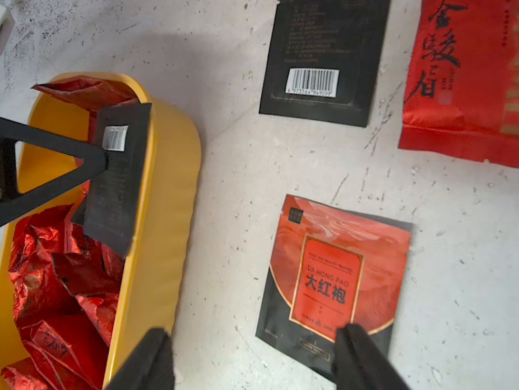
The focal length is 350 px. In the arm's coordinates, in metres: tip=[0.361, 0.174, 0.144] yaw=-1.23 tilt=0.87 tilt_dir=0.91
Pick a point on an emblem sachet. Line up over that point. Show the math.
Emblem sachet: at (336, 277)
Where the gripper would land: (373, 289)
Gap right in the picture: about -0.020 m
Gap up in the picture: about 0.005 m
Picture right, in the arm's axes = (cos(yaw), sin(yaw)) = (cos(-1.23), sin(-1.23)) = (0.334, -0.942)
Picture up, in the arm's axes = (-sin(yaw), cos(yaw)) = (0.942, 0.334)
Move = gap right * picture right + gap up * picture up = -0.020 * (0.334, -0.942) + 0.005 * (0.942, 0.334) = (-0.002, 0.021) m
Target = tip + move = (0.361, 0.174) + (-0.002, 0.021) = (0.359, 0.195) m
Length of the move = sqrt((-0.002)^2 + 0.021^2) = 0.021 m
Lined up before the move (within 0.02 m)? 0.021 >= 0.02, so no
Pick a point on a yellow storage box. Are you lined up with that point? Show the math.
Yellow storage box: at (168, 217)
Where the gripper would land: (373, 289)
Gap right in the picture: about -0.124 m
Gap up in the picture: about 0.037 m
Picture right, in the arm's axes = (cos(yaw), sin(yaw)) = (cos(-1.23), sin(-1.23)) = (0.334, -0.942)
Picture up, in the arm's axes = (-sin(yaw), cos(yaw)) = (0.942, 0.334)
Move = gap right * picture right + gap up * picture up = -0.124 * (0.334, -0.942) + 0.037 * (0.942, 0.334) = (-0.007, 0.129) m
Target = tip + move = (0.361, 0.174) + (-0.007, 0.129) = (0.354, 0.303) m
Length of the move = sqrt((-0.007)^2 + 0.129^2) = 0.129 m
Lined up (within 0.02 m)? 0.129 >= 0.02, so no
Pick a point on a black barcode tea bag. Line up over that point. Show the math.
Black barcode tea bag: at (118, 172)
Where the gripper would land: (373, 289)
Gap right in the picture: about -0.143 m
Gap up in the picture: about 0.063 m
Picture right, in the arm's axes = (cos(yaw), sin(yaw)) = (cos(-1.23), sin(-1.23)) = (0.334, -0.942)
Picture up, in the arm's axes = (-sin(yaw), cos(yaw)) = (0.942, 0.334)
Move = gap right * picture right + gap up * picture up = -0.143 * (0.334, -0.942) + 0.063 * (0.942, 0.334) = (0.012, 0.156) m
Target = tip + move = (0.361, 0.174) + (0.012, 0.156) = (0.373, 0.330) m
Length of the move = sqrt(0.012^2 + 0.156^2) = 0.156 m
Lined up before the move (within 0.02 m)? 0.156 >= 0.02, so no
